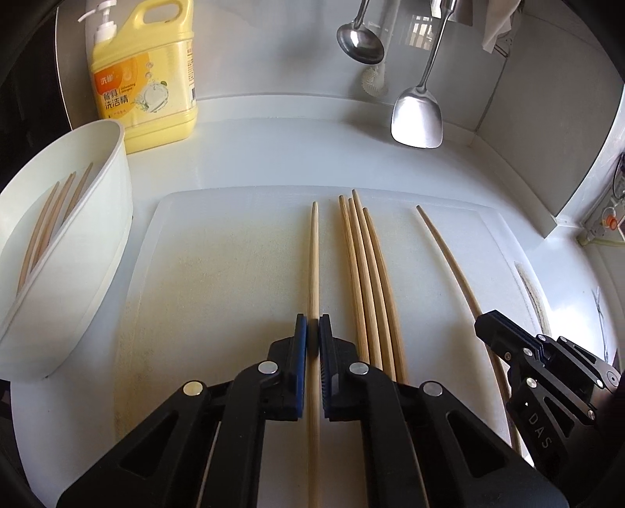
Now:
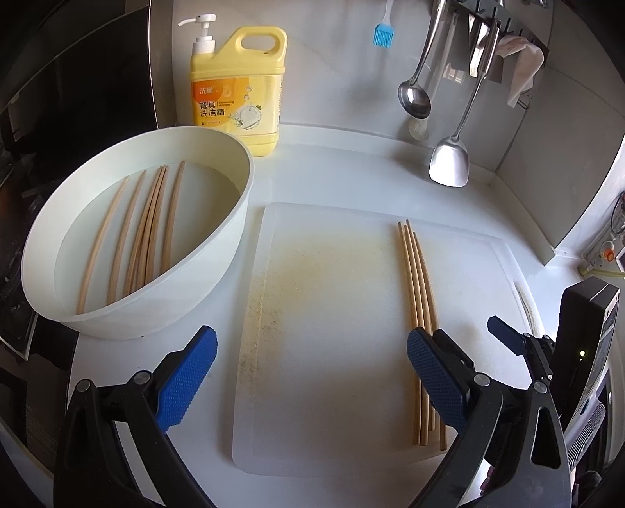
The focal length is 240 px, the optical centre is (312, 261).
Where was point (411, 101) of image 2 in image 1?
[356, 44]
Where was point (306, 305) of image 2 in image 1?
[184, 342]
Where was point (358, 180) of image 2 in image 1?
[293, 149]
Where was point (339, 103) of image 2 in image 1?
[270, 64]
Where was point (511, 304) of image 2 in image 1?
[515, 296]
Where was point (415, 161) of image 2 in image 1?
[374, 123]
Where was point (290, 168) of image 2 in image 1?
[207, 147]
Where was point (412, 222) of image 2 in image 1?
[362, 193]
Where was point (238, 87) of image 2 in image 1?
[138, 66]
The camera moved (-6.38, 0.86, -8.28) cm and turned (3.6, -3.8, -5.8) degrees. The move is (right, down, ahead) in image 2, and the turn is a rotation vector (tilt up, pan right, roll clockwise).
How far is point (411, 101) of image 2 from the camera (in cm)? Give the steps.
Same point in image 1: (356, 44)
Lens distortion: too large to triangulate
Depth by eye: about 29.1 cm
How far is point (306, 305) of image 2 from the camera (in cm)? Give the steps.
Same point in image 1: (184, 342)
Lens distortion: too large to triangulate
Depth by eye: about 20.1 cm
